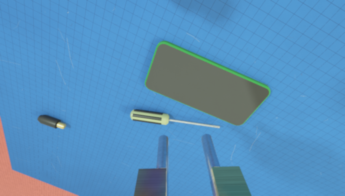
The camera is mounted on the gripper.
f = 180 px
**How big is the gap between the gripper tips and the plug?**
Close to 30.2cm.

**How long is a straight line from the fingertips to the phone?**
Around 10.9cm to the phone.

